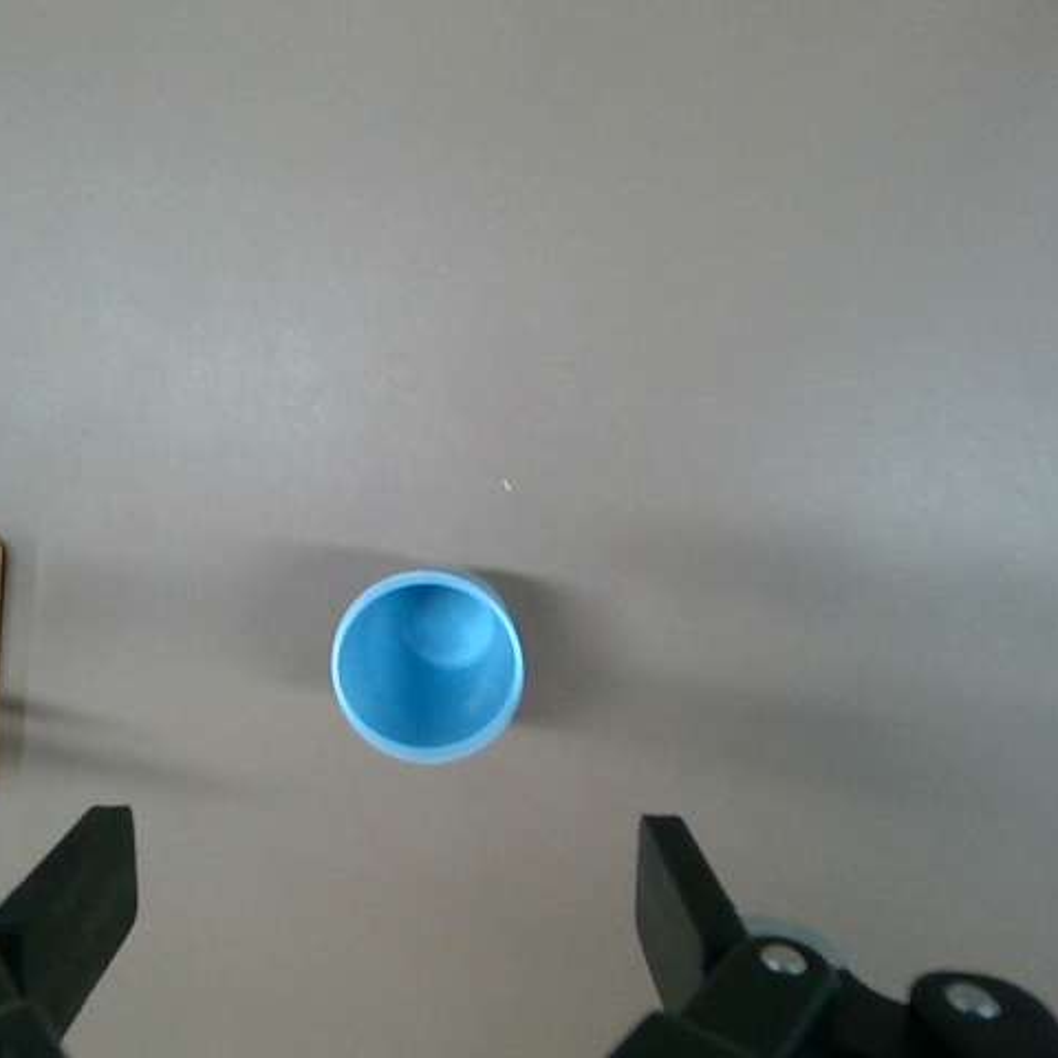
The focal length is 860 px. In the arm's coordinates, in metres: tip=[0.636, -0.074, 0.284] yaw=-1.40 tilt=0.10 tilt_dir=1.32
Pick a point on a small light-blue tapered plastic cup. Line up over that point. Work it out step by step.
Small light-blue tapered plastic cup: at (426, 651)
Going straight down, the gripper lands at: (474, 629)
Gap right in the picture ≈ -0.026 m
Gap up in the picture ≈ -0.012 m
Picture right, in the arm's axes = (cos(yaw), sin(yaw)) = (cos(-1.40), sin(-1.40)) = (0.170, -0.985)
Picture up, in the arm's axes = (-sin(yaw), cos(yaw)) = (0.985, 0.170)
Move = gap right × picture right + gap up × picture up = -0.026 × (0.170, -0.985) + (-0.012) × (0.985, 0.170) = (-0.016, 0.024) m
New position = tip + move = (0.636, -0.074) + (-0.016, 0.024) = (0.620, -0.050) m
Length of the move = √((-0.016)² + 0.024²) = 0.029 m
Lined up already (within 0.02 m)? 0.029 ≥ 0.02, so no
